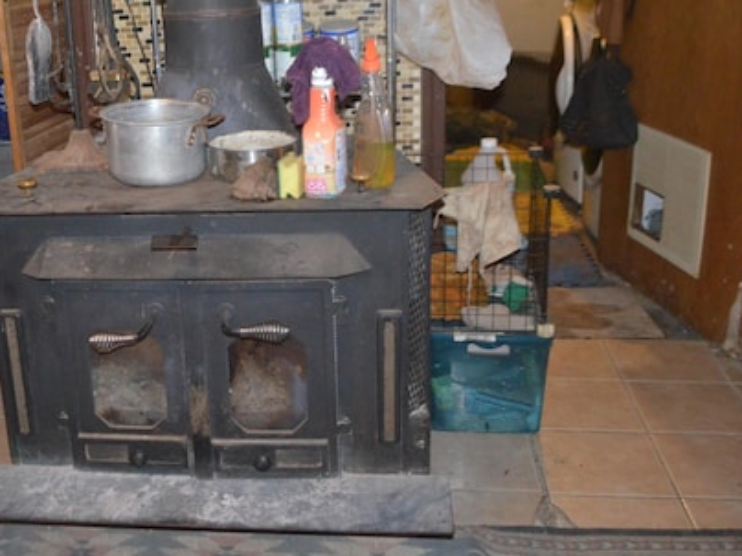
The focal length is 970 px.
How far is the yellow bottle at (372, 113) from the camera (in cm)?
208.0
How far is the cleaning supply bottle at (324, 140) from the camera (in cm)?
200.8
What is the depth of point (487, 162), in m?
2.78
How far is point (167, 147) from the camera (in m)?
2.11
